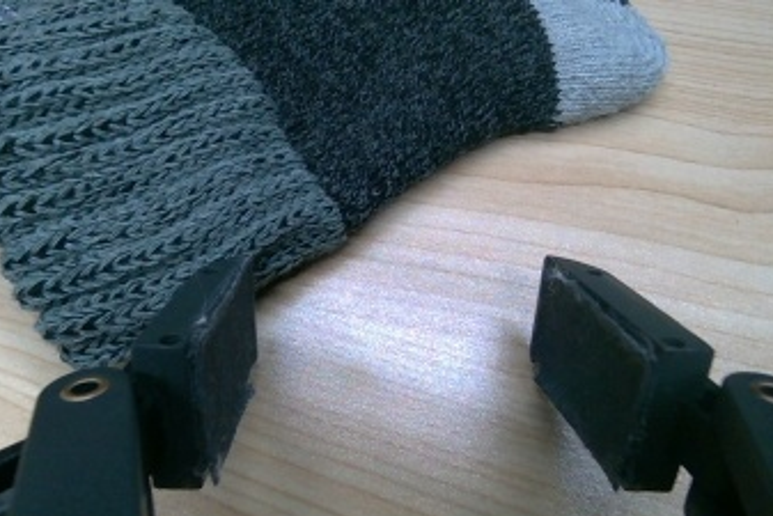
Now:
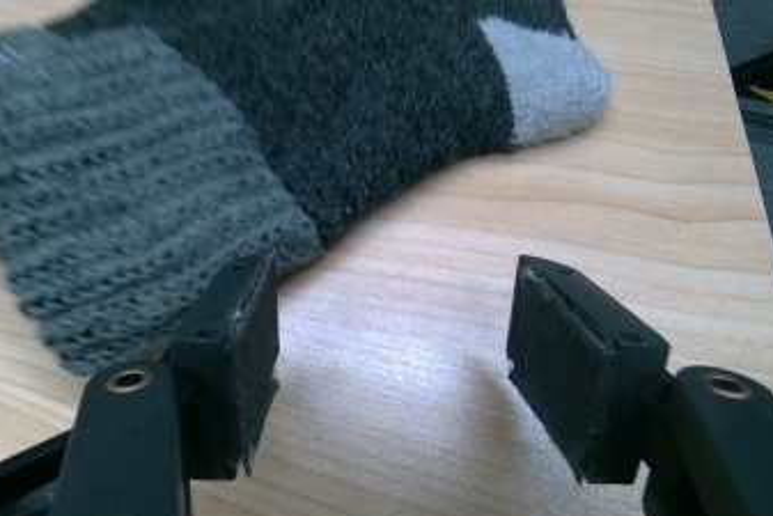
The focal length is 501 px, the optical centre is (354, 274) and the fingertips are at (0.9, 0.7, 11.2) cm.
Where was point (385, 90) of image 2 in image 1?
[417, 59]
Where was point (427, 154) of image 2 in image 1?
[463, 132]
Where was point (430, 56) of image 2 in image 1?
[467, 21]
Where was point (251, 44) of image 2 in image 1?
[269, 5]
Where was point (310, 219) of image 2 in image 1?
[334, 202]
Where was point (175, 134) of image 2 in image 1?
[185, 104]
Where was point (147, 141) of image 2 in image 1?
[154, 111]
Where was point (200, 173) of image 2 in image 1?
[213, 148]
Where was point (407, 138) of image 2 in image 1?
[440, 114]
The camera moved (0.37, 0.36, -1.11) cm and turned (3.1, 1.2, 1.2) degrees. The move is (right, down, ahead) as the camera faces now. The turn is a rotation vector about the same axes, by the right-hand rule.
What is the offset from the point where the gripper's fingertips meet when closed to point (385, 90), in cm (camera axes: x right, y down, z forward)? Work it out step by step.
Match in image 1: (417, 59)
Lens distortion: small
With the camera's turn undone = (417, 59) rotated by (-3.1, -1.2, -1.2) degrees = (401, 90)
Shift in x = 401 - 385 = 16 px
Pixels from centre = 401 - 354 = 47 px
Depth = (focal length * move right - pixels from centre * move ahead) / shift = (501 * 0.37 - 47 * (-1.11)) / 16 = (185.37 - (-52.17)) / 16 = 237.54 / 16 = 14.8 cm
Right of the camera = (x - centre x) * depth / focal length = (385 - 354) * 14.8 / 501 = 0.9 cm
Down from the camera = (y - centre y) * depth / focal length = (90 - 274) * 14.8 / 501 = -5.4 cm
Offset = (right, down, depth) - fingertips = (0.9, -5.4, 14.8) - (0.9, 0.7, 11.2) = (0.0, -6.1, 3.6) cm
Would closing now pinch that exact spot? no
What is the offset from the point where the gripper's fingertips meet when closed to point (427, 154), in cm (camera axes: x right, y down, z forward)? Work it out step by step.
Match in image 1: (463, 132)
Lens distortion: small
With the camera's turn undone = (463, 132) rotated by (-3.1, -1.2, -1.2) degrees = (448, 159)
Shift in x = 448 - 427 = 21 px
Pixels from centre = 448 - 354 = 94 px
Depth = (focal length * move right - pixels from centre * move ahead) / shift = (501 * 0.37 - 94 * (-1.11)) / 21 = (185.37 - (-104.34)) / 21 = 289.71 / 21 = 13.8 cm
Right of the camera = (x - centre x) * depth / focal length = (427 - 354) * 13.8 / 501 = 2.0 cm
Down from the camera = (y - centre y) * depth / focal length = (154 - 274) * 13.8 / 501 = -3.3 cm
Offset = (right, down, depth) - fingertips = (2.0, -3.3, 13.8) - (0.9, 0.7, 11.2) = (1.1, -4.0, 2.6) cm
Would closing now pinch that exact spot? no
